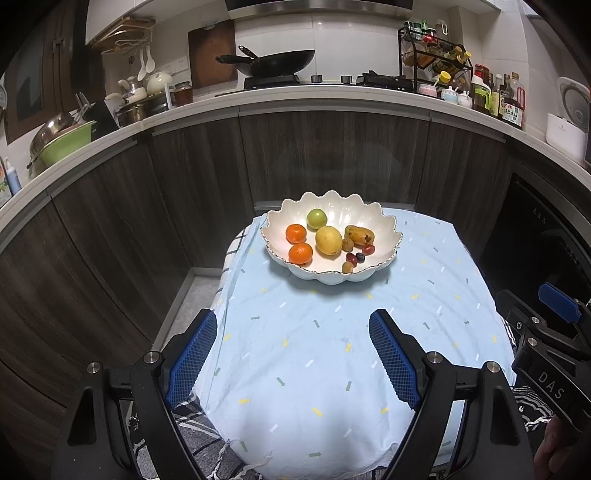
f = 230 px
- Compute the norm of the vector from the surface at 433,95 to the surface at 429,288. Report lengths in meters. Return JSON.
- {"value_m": 0.858}
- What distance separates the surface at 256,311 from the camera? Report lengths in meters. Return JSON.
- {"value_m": 0.379}
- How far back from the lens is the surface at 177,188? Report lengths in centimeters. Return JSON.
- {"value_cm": 77.2}
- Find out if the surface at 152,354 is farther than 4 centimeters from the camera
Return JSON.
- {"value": true}
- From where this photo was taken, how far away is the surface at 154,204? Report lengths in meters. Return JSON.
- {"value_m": 0.752}
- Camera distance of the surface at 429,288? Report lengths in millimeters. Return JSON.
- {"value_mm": 383}
